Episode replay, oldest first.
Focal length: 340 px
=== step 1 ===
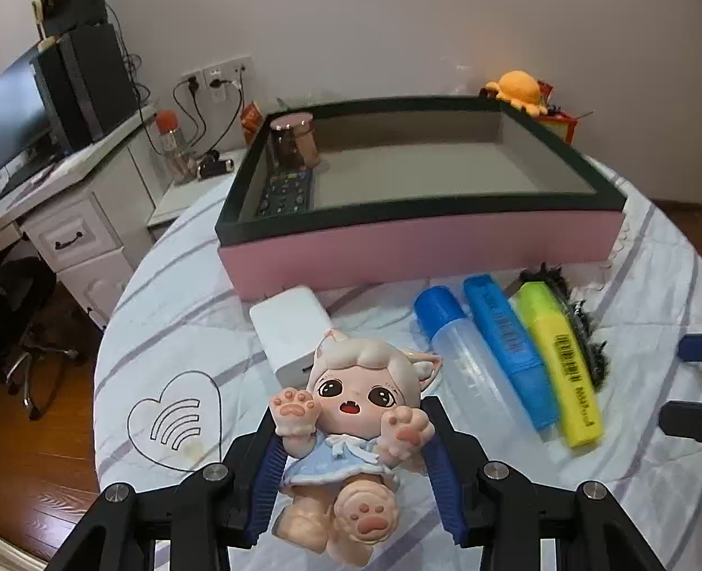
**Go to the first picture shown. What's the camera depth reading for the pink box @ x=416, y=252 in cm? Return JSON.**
{"answer_cm": 20.7}

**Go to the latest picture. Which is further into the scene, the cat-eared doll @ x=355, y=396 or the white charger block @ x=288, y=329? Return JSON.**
{"answer": "white charger block"}

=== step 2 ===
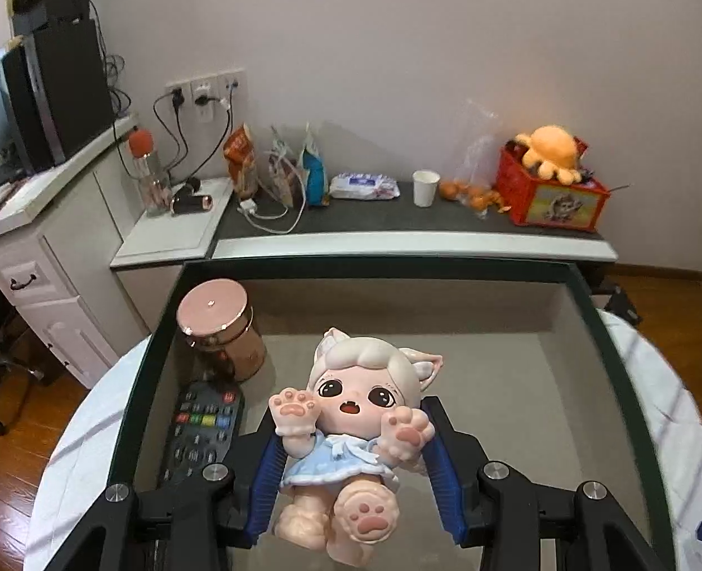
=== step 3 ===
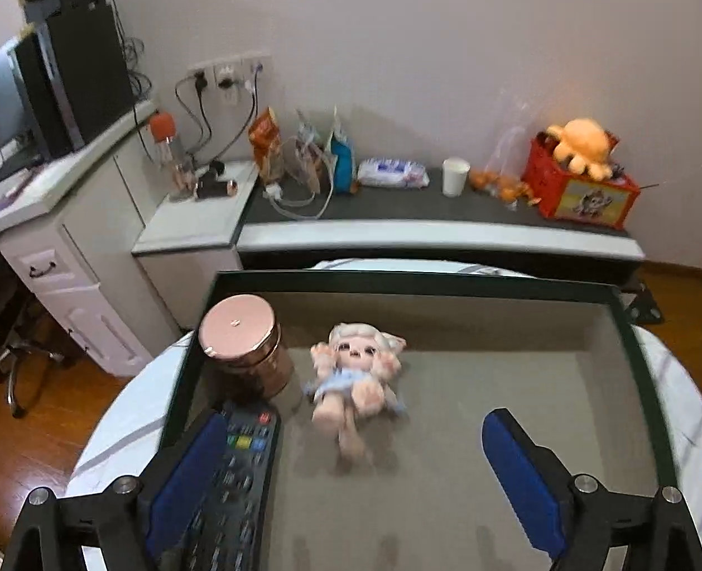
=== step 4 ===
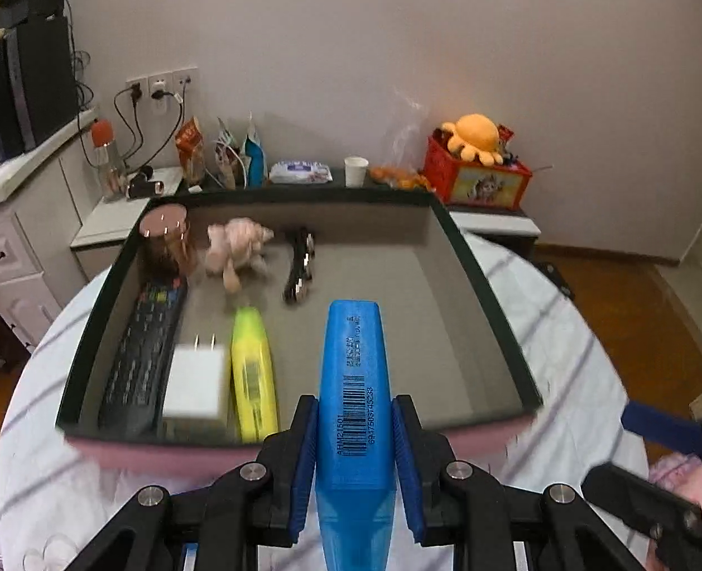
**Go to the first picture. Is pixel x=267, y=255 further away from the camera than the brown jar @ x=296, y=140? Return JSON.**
{"answer": false}

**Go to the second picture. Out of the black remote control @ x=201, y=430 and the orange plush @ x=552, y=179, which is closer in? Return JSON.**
{"answer": "black remote control"}

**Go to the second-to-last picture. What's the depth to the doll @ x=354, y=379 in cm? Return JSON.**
{"answer_cm": 16.3}

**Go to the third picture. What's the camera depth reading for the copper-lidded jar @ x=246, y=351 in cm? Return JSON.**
{"answer_cm": 17.3}

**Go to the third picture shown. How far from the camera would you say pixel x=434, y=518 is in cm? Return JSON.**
{"answer_cm": 15.4}

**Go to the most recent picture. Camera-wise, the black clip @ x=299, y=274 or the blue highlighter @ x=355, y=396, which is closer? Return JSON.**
{"answer": "blue highlighter"}

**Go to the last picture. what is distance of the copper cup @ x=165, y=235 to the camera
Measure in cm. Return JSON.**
{"answer_cm": 25.3}

